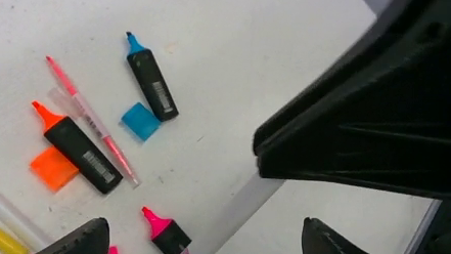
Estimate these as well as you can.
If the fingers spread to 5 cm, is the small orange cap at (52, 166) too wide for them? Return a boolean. false
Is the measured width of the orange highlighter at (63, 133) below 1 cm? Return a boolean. false
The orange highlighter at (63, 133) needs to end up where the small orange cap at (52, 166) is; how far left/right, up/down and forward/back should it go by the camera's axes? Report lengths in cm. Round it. 1 cm left, then 3 cm down, then 1 cm back
